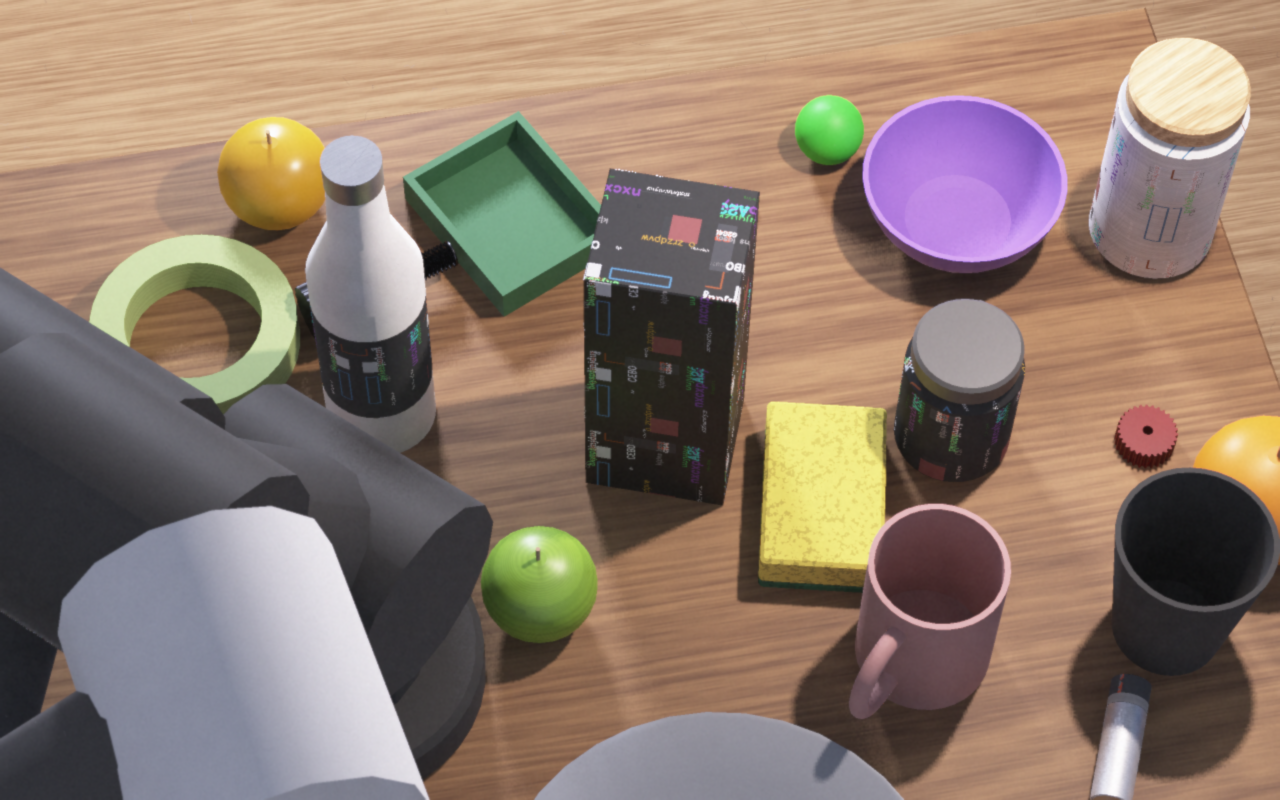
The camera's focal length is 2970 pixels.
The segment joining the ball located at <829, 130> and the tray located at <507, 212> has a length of 0.6 feet.
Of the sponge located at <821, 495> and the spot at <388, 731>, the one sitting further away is the sponge located at <821, 495>.
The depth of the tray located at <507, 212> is 5.6 feet.
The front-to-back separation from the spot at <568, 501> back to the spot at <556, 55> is 3.7 feet.
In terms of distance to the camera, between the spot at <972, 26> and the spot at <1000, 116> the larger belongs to the spot at <972, 26>.
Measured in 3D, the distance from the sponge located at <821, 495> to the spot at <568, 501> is 0.5 feet.
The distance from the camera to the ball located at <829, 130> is 5.6 feet.
